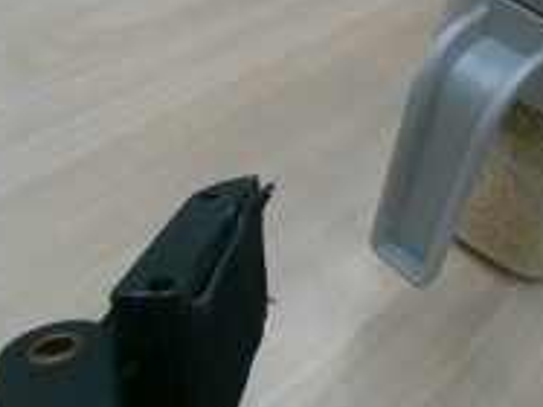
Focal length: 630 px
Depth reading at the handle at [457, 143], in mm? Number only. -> 145
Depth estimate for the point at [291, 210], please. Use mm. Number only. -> 223
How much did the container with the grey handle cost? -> The photo doesn't show a price, so I can't tell.
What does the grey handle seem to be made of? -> It seems to be made of plastic.
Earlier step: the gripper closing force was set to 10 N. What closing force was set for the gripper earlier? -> 10 N
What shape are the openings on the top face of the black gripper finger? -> They are small and round.
